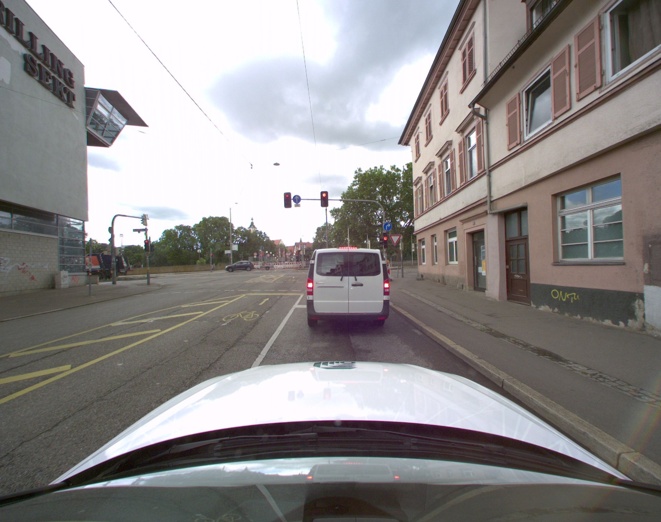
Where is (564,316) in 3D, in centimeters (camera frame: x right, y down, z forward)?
(577, 136, 633)

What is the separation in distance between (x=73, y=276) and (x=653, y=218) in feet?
90.5

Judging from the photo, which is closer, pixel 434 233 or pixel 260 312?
pixel 260 312

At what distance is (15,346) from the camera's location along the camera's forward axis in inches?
199

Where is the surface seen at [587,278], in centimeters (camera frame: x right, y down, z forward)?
(592, 39, 592)

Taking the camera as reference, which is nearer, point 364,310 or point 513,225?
point 364,310

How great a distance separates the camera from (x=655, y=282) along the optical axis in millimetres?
4698

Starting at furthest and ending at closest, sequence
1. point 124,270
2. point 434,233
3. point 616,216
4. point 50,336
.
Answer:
point 124,270
point 434,233
point 50,336
point 616,216

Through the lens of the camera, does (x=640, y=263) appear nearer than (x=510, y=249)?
Yes

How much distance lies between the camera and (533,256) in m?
7.49

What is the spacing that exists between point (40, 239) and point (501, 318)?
78.2 feet

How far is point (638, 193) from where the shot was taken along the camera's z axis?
4.92 m

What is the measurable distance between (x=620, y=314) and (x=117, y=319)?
480 inches

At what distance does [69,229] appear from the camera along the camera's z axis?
18009mm

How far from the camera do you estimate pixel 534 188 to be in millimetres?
7361

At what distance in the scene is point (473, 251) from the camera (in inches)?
443

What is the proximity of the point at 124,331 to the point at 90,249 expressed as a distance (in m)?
11.0

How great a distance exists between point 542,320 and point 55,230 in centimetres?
2541

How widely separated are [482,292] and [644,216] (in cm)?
595

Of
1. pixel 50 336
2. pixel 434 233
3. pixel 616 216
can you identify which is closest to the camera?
pixel 616 216

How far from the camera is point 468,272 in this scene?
11.3 meters

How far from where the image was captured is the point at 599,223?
5823 millimetres

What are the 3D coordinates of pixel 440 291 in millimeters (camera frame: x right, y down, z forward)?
(4957, 1361, 11649)
